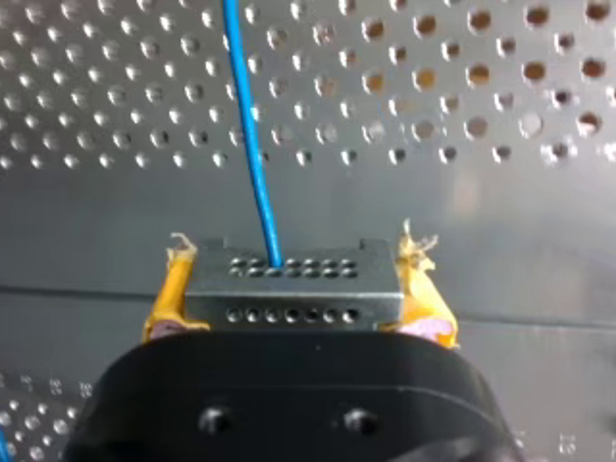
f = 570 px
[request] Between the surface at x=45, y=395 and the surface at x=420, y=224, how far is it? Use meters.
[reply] 0.229 m
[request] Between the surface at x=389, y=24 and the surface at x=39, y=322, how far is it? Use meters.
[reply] 0.234 m
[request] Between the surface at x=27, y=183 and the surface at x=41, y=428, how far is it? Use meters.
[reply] 0.141 m
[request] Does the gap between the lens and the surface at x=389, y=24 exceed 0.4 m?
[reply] no
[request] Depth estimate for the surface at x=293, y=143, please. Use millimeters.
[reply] 249 mm
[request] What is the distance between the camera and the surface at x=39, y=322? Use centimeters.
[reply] 30.8 cm
